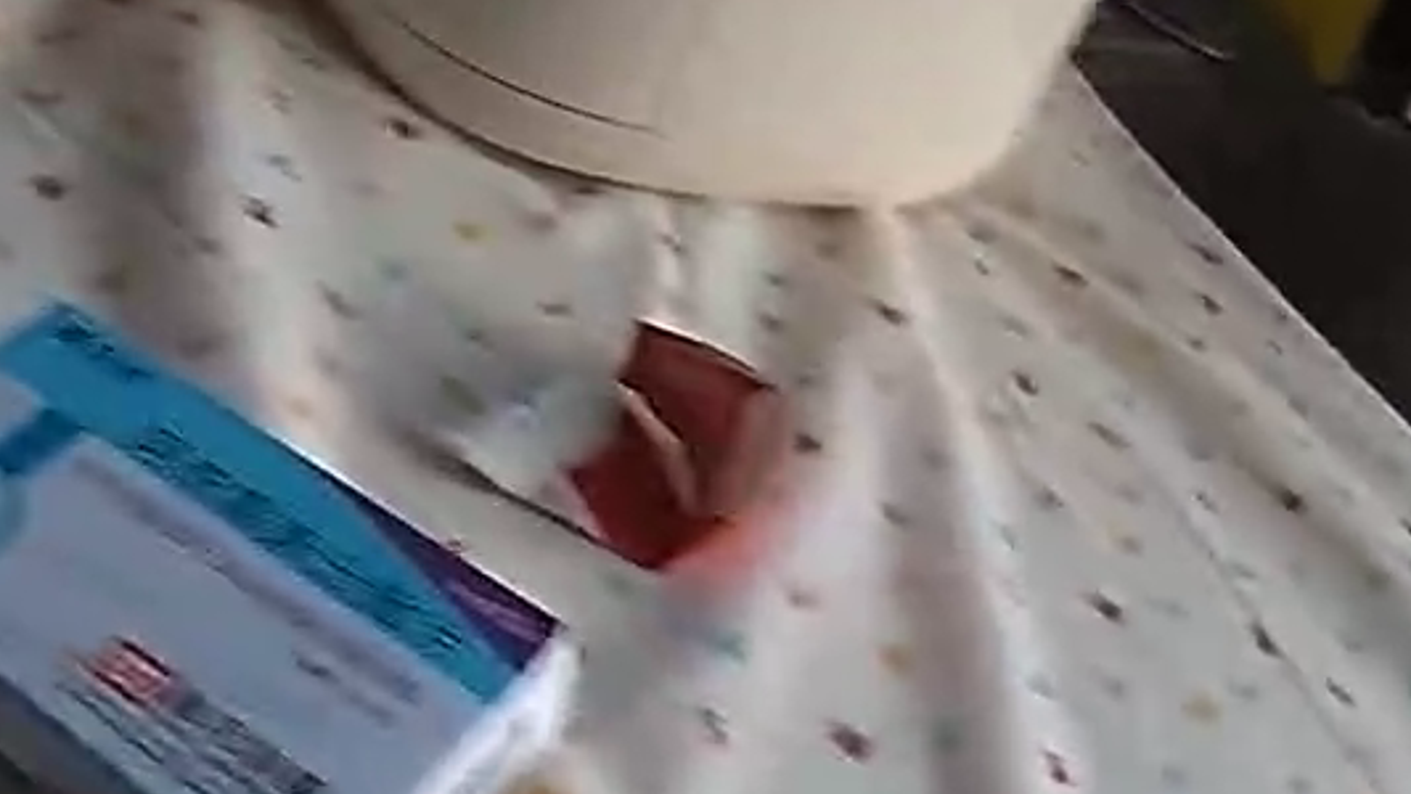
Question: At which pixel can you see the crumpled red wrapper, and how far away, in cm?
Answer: x=684, y=480, 30.7 cm

